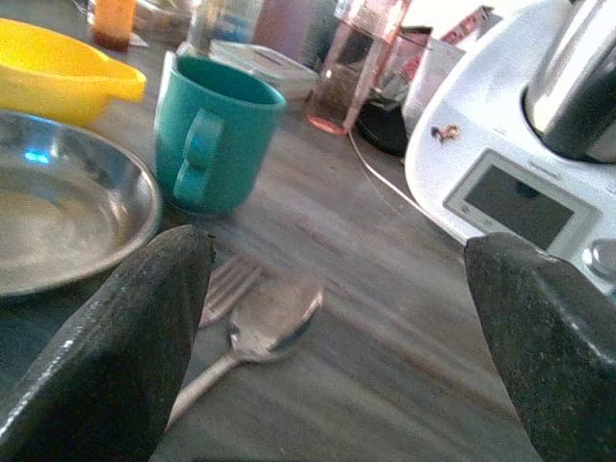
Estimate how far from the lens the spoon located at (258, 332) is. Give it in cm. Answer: The distance from the camera to the spoon located at (258, 332) is 21.1 cm.
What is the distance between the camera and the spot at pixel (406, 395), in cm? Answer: The depth of the spot at pixel (406, 395) is 22.6 cm.
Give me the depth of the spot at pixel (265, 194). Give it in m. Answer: The spot at pixel (265, 194) is at a depth of 0.352 m.
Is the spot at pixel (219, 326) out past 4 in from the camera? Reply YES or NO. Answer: YES
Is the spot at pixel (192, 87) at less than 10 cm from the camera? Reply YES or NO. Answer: NO
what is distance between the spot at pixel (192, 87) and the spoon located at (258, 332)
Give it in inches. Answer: The distance of the spot at pixel (192, 87) from the spoon located at (258, 332) is about 5.7 in.
